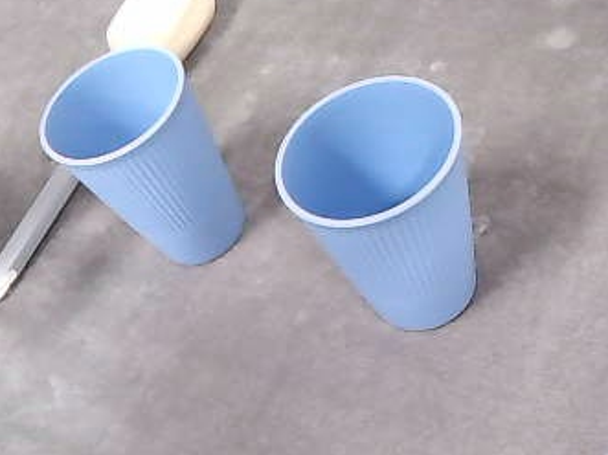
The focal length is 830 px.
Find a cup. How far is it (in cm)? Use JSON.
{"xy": [371, 173], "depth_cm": 40.6}
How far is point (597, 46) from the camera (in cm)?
47.6
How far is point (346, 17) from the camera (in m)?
0.566
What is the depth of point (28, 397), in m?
0.488
